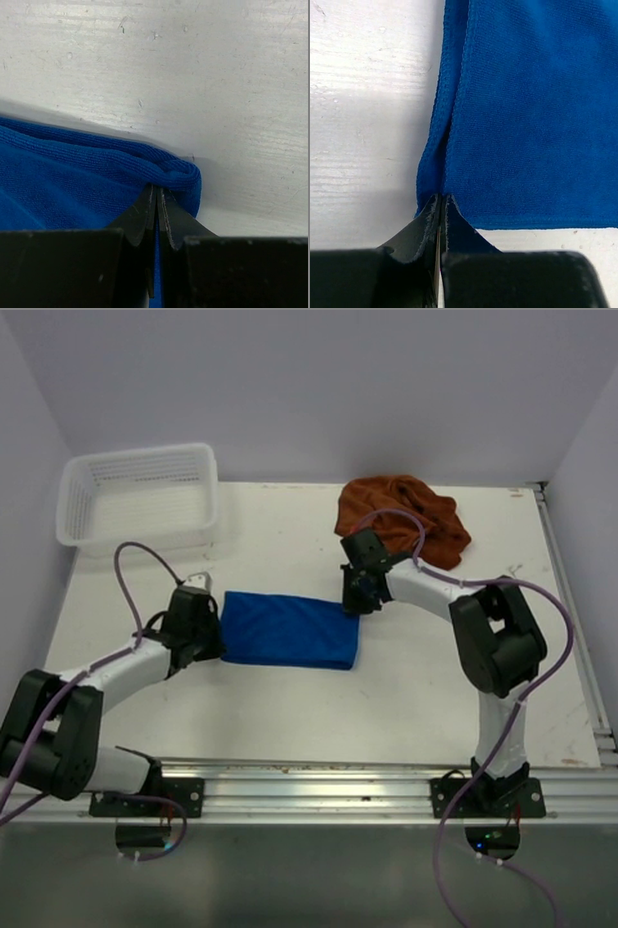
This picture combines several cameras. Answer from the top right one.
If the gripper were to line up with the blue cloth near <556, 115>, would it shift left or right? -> right
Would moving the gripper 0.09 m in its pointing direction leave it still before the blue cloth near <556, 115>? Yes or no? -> No.
